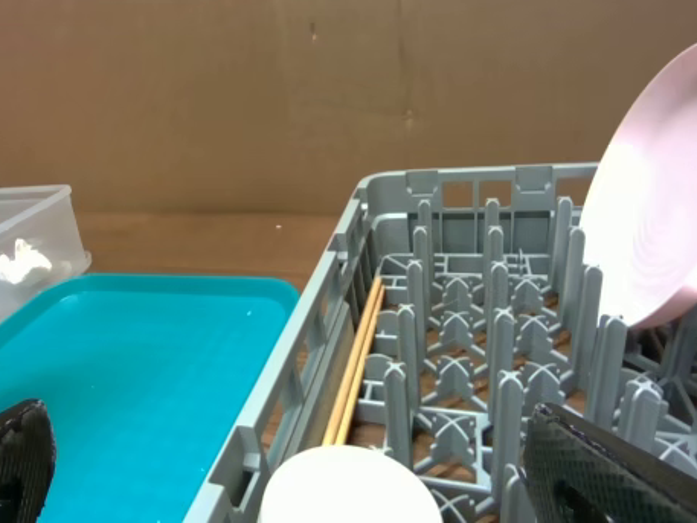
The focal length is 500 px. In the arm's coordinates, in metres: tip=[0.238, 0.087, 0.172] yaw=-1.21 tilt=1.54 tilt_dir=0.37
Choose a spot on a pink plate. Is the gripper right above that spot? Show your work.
Pink plate: pixel (682, 188)
Going straight down, the gripper lands: below the picture
Gap right in the picture ≈ 0.237 m
Gap up in the picture ≈ 0.223 m
Picture right, in the arm's axes = (cos(yaw), sin(yaw)) = (cos(-1.21), sin(-1.21)) = (0.353, -0.936)
Picture up, in the arm's axes = (-sin(yaw), cos(yaw)) = (0.936, 0.353)
Move = gap right · picture right + gap up · picture up = 0.237 · (0.353, -0.936) + 0.223 · (0.936, 0.353) = (0.292, -0.143) m
Target = tip + move = (0.238, 0.087) + (0.292, -0.143) = (0.530, -0.056) m
Distance to move = √(0.292² + (-0.143)²) = 0.325 m
Lined up (within 0.02 m)? 0.325 ≥ 0.02, so no
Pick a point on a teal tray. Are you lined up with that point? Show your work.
Teal tray: pixel (136, 349)
Going straight down, the gripper lands: below the picture
Gap right in the picture ≈ -0.168 m
Gap up in the picture ≈ 0.288 m
Picture right, in the arm's axes = (cos(yaw), sin(yaw)) = (cos(-1.21), sin(-1.21)) = (0.353, -0.936)
Picture up, in the arm's axes = (-sin(yaw), cos(yaw)) = (0.936, 0.353)
Move = gap right · picture right + gap up · picture up = -0.168 · (0.353, -0.936) + 0.288 · (0.936, 0.353) = (0.210, 0.259) m
Target = tip + move = (0.238, 0.087) + (0.210, 0.259) = (0.448, 0.346) m
Distance to move = √(0.210² + 0.259²) = 0.333 m
Lined up (within 0.02 m)? 0.333 ≥ 0.02, so no
